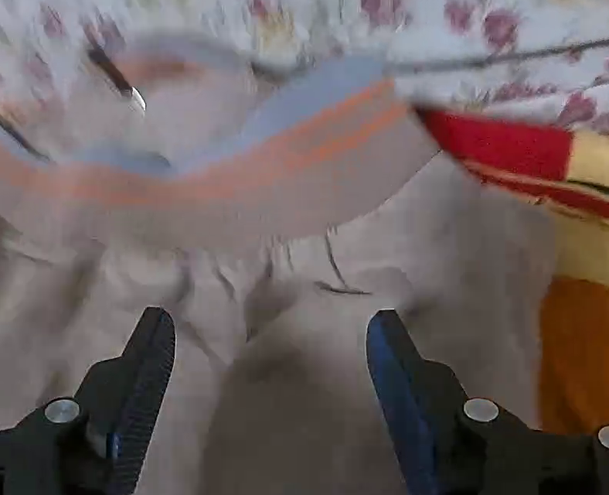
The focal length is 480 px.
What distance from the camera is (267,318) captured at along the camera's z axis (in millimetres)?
199

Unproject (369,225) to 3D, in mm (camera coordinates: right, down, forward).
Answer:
(28, -9, 209)

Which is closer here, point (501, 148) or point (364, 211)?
point (364, 211)

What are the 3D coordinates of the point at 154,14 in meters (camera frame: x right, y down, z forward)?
(-0.099, -0.155, 0.281)

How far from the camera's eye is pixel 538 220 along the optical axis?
204 mm

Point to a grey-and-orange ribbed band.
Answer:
[197,192]

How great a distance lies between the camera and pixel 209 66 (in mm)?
253

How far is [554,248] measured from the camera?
197mm

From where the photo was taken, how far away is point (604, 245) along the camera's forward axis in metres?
0.210

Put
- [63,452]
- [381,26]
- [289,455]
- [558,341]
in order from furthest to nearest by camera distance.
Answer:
[381,26] > [558,341] > [289,455] > [63,452]

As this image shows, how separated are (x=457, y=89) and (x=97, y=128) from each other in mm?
224

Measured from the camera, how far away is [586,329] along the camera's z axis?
18.6cm

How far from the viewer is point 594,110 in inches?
9.19

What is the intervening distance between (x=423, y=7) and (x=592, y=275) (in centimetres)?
16.5

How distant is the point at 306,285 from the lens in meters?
0.203

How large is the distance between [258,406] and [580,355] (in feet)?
0.448

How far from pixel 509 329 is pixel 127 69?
272mm

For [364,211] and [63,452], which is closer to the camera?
[63,452]
